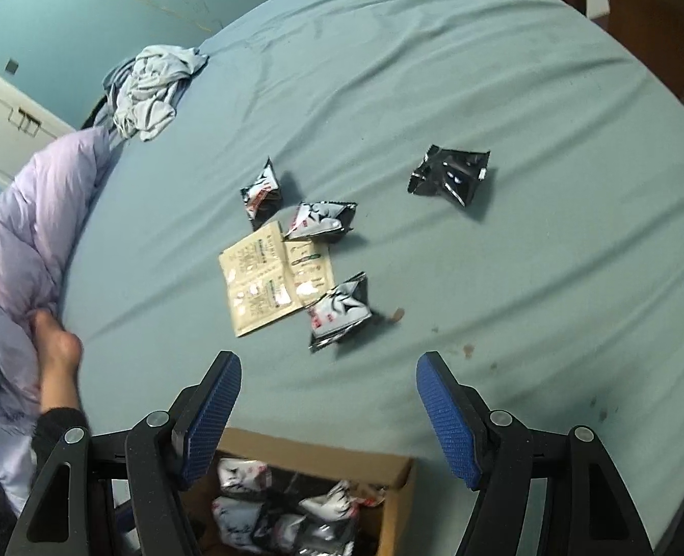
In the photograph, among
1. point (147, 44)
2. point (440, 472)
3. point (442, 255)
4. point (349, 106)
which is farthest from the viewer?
point (147, 44)

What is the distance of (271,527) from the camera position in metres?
0.182

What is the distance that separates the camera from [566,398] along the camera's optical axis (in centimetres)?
16.9

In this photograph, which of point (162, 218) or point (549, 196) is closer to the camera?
point (549, 196)

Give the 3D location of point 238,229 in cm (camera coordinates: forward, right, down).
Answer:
(33.3, -11.3, -5.3)

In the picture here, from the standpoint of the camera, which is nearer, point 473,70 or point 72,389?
point 473,70

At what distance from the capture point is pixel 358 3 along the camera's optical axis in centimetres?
41.6

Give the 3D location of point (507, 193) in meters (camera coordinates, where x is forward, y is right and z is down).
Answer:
(0.228, 0.136, -0.068)

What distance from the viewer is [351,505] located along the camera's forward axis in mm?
179

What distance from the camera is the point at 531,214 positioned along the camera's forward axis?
0.709ft

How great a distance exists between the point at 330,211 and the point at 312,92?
21.5 cm

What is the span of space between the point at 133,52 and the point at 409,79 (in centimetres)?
175.5

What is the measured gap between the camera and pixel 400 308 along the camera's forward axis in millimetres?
237

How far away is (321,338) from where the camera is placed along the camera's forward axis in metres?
0.229

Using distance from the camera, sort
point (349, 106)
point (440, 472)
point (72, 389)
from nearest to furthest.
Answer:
point (440, 472) → point (349, 106) → point (72, 389)

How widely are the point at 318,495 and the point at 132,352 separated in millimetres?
334

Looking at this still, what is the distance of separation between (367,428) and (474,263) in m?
0.147

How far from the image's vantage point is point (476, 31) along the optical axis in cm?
27.6

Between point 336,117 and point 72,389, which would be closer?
point 336,117

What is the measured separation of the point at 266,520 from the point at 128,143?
80.5 centimetres

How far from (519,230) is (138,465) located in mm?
260

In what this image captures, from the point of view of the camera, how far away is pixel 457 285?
226 millimetres

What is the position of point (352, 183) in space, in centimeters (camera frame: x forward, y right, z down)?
(28.3, 1.0, -8.6)
